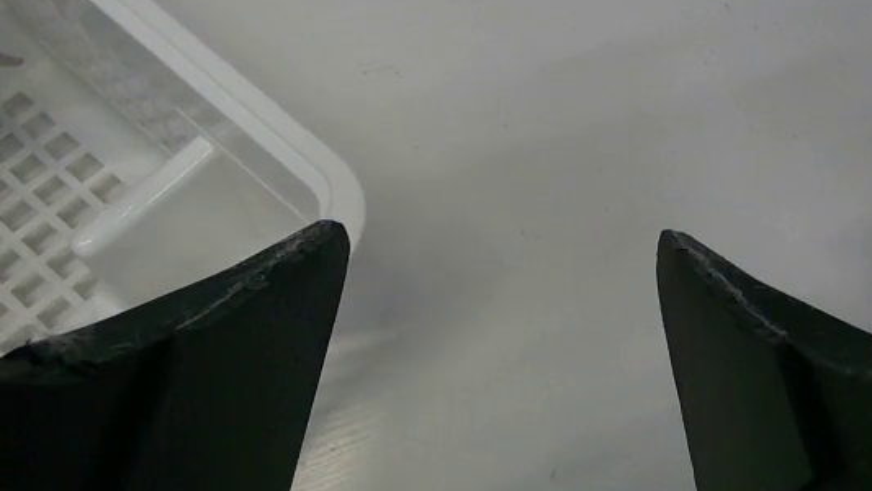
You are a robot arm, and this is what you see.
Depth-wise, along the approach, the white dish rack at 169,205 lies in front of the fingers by 3.0 in.
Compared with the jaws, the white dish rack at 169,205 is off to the left.
